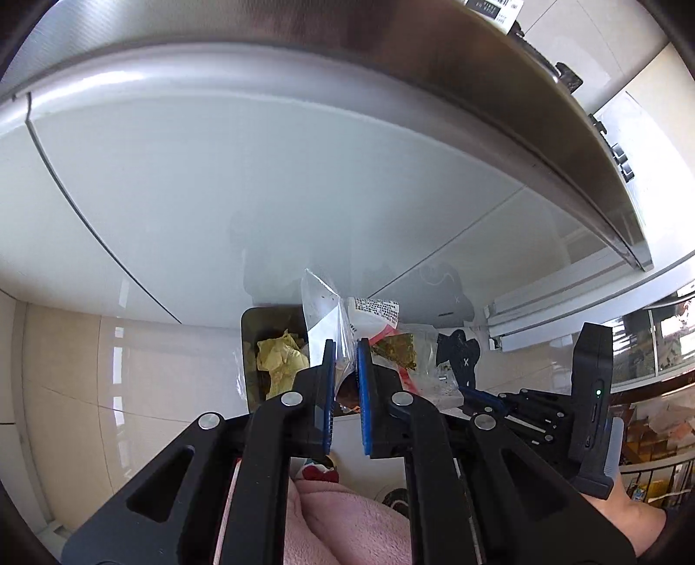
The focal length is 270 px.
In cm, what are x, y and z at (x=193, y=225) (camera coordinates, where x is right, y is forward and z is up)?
(-13.7, 20.6, 4.8)

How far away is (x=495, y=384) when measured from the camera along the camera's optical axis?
1.011 metres

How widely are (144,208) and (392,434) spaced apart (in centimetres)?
23.4

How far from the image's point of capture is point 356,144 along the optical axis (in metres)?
0.142

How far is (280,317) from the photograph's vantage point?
1.557ft

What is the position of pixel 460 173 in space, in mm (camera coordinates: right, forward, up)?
(80, 167, 75)

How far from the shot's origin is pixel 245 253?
269 millimetres

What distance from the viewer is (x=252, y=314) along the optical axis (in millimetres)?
431

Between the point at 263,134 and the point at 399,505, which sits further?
the point at 399,505

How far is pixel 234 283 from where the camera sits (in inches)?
13.93

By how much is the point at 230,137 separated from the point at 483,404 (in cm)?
26.7

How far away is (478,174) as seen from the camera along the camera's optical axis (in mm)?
166

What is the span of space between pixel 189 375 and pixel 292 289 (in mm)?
519

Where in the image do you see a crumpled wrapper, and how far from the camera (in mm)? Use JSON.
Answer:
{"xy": [347, 317], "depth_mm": 126}

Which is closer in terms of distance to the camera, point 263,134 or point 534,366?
point 263,134

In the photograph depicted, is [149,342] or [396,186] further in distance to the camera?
[149,342]

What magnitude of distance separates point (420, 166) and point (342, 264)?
6.82 inches

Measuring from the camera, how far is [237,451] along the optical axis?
0.202 ft
